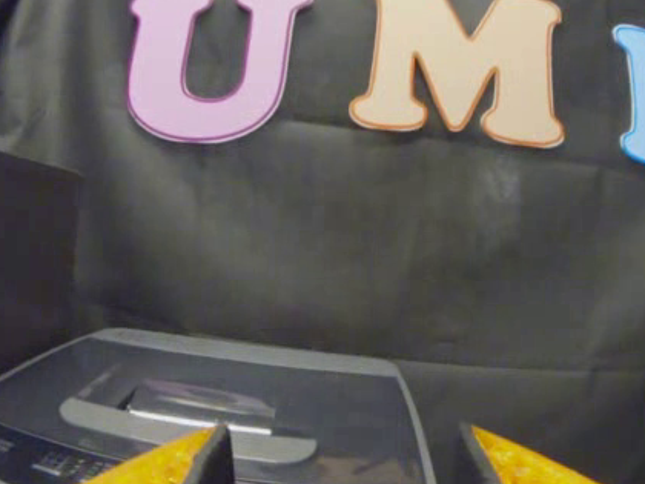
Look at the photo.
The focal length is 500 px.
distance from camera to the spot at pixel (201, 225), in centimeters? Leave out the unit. 73.1
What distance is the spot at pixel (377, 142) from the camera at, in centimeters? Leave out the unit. 69.7
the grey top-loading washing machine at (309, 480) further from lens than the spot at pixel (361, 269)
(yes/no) no
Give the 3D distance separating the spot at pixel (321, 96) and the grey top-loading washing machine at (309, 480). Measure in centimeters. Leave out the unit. 57.7
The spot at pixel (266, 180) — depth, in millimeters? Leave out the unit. 716
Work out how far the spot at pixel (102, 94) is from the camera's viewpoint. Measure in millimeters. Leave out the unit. 739
